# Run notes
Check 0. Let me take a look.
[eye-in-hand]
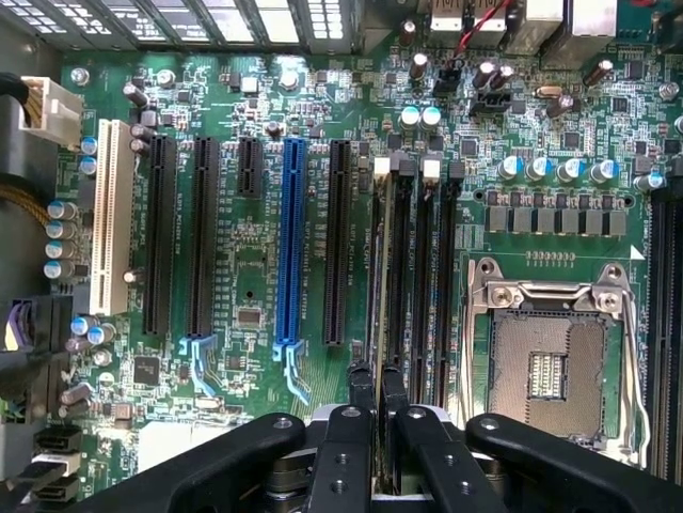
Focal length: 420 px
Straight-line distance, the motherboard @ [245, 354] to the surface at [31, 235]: 0.113 meters.
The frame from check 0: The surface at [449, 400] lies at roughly 0.189 meters from the camera.
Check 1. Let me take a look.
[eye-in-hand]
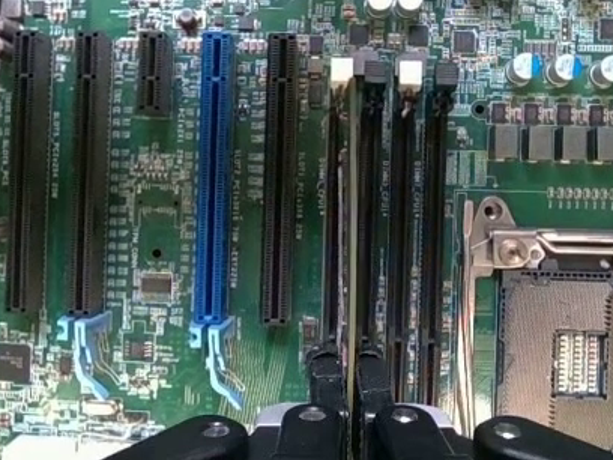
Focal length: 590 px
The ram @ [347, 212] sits 0.188 meters from the camera.
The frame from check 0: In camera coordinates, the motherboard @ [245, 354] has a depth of 0.196 meters.
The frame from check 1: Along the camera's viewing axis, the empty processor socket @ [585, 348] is 0.189 meters out.
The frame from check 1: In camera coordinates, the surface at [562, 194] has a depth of 0.190 meters.
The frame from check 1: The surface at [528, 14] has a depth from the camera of 0.188 meters.
